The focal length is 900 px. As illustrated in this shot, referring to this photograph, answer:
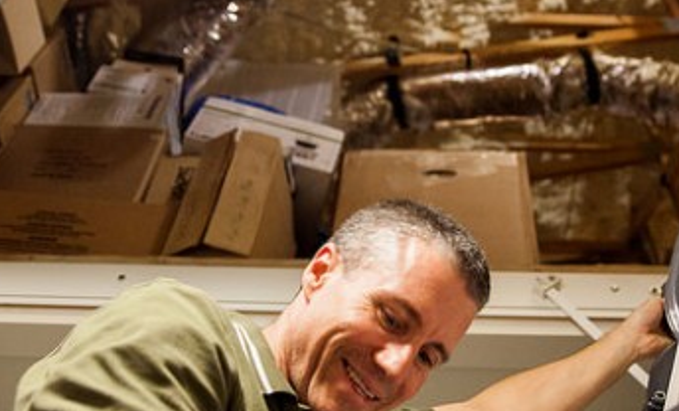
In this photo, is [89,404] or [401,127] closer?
[89,404]

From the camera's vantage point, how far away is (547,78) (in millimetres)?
2700

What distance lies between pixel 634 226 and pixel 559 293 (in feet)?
5.84

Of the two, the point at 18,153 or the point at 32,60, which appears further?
the point at 32,60

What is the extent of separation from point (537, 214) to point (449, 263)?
2224 millimetres

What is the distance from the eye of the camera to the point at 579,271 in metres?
1.61

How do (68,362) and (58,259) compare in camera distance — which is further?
(58,259)

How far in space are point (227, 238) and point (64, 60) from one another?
1.19 metres

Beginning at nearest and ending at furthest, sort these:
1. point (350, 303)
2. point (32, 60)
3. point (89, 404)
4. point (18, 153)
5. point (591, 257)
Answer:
point (89, 404), point (350, 303), point (18, 153), point (32, 60), point (591, 257)

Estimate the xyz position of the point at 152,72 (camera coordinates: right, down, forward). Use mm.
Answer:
(-520, -372, 2608)

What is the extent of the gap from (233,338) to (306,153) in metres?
1.22

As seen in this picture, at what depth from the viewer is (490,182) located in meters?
2.01

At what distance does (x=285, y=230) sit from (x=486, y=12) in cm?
129

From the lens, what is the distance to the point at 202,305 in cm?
102

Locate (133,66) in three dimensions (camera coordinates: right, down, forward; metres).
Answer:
(-0.58, -0.39, 2.65)

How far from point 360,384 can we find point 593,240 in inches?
90.2

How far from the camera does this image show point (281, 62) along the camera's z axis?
10.3 feet

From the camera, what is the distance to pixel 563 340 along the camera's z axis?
1.53 m

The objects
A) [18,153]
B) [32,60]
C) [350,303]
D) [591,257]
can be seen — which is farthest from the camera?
[591,257]

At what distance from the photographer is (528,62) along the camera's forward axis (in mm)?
2790

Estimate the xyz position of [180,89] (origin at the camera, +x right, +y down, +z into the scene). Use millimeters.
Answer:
(-442, -322, 2596)

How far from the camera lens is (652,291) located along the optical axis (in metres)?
1.52

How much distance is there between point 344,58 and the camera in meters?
3.09
